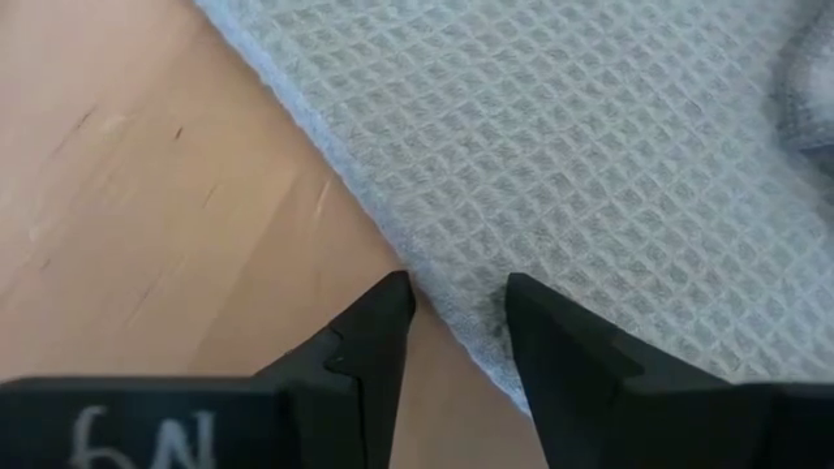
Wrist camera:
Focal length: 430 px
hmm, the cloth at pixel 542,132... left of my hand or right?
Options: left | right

right

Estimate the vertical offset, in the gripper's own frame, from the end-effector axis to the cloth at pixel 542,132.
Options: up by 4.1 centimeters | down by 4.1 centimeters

up by 4.1 centimeters

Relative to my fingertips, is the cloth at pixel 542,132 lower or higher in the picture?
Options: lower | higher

higher

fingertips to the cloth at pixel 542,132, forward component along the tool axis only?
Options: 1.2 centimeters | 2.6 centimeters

2.6 centimeters

